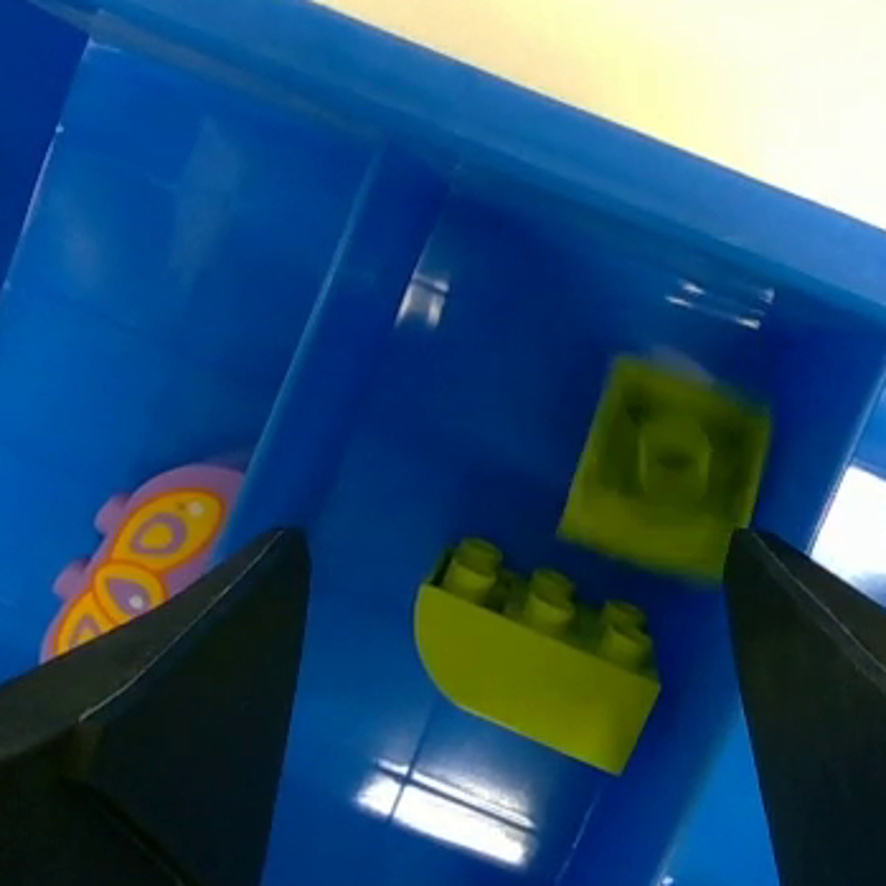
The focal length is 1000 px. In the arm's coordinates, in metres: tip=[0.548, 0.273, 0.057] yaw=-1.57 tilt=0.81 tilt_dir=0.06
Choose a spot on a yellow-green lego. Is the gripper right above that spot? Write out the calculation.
Yellow-green lego: at (529, 658)
Where the gripper would land: (536, 491)
Error right in the image: about 0.000 m
Error up in the image: about -0.026 m
Image right, in the arm's axes = (cos(yaw), sin(yaw)) = (cos(-1.57), sin(-1.57)) = (0.001, -1.000)
Image up, in the arm's axes = (-sin(yaw), cos(yaw)) = (1.000, 0.001)
Move = error right * image right + error up * image up = 0.000 * (0.001, -1.000) + (-0.026) * (1.000, 0.001) = (-0.026, 0.000) m
Target = tip + move = (0.548, 0.273) + (-0.026, 0.000) = (0.522, 0.273) m
Distance to move = sqrt((-0.026)^2 + 0.000^2) = 0.026 m
Lined up (within 0.02 m)? 0.026 >= 0.02, so no
